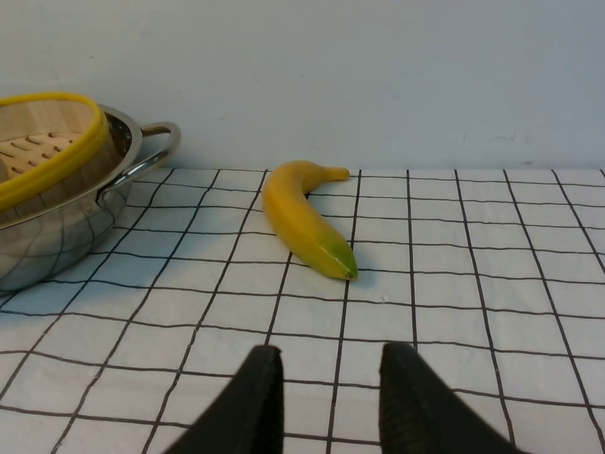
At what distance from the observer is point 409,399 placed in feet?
0.296

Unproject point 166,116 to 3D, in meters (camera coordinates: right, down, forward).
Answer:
(-0.136, -0.110, 0.577)

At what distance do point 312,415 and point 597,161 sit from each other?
0.423m

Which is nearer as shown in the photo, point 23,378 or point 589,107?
point 23,378

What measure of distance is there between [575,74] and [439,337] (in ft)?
1.015

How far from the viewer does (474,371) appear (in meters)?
0.341

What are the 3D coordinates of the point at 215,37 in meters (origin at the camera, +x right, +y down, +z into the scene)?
(-0.080, -0.174, 0.532)

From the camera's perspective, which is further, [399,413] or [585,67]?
[585,67]

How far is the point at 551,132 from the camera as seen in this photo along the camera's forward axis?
55.9 cm

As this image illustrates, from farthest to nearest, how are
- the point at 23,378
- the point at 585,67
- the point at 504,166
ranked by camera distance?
1. the point at 504,166
2. the point at 585,67
3. the point at 23,378

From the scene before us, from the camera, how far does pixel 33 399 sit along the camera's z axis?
0.339 meters

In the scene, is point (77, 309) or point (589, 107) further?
point (589, 107)

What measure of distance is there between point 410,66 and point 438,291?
230 mm

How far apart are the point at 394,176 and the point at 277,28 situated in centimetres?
18.3

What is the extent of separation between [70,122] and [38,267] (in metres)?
0.180

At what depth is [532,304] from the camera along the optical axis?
1.295ft

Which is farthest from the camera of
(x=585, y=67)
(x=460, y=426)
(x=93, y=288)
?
(x=585, y=67)

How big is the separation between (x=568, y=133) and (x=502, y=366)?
309 millimetres

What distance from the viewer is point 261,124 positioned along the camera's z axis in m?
0.576

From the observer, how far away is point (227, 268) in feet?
1.476

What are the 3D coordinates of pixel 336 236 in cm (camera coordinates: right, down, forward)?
(2.6, 0.7, 43.4)

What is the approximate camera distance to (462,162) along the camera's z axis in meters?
0.585

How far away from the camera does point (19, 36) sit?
1.782 ft
